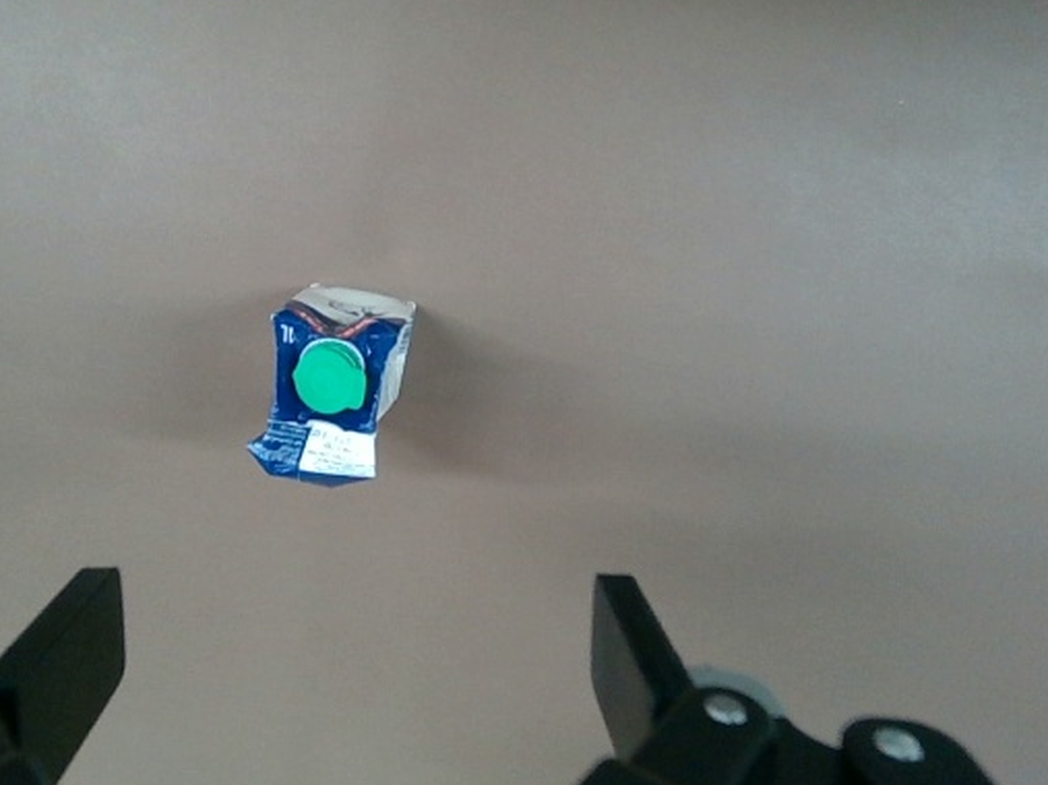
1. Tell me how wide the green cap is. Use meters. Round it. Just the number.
0.03
